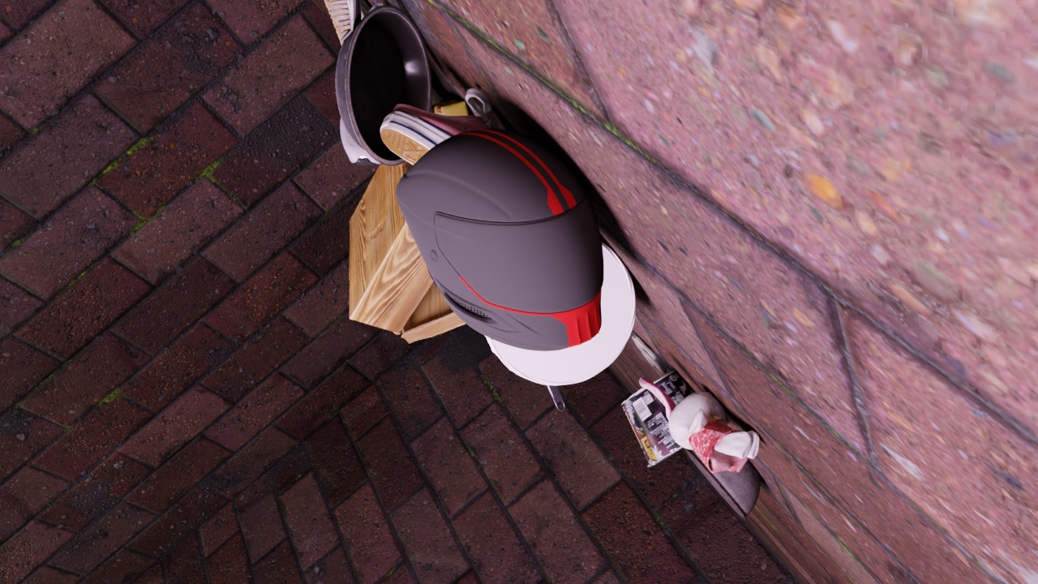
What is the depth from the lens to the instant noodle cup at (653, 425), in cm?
119.7
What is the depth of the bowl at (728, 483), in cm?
125.2
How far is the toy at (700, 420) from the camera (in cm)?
100.3
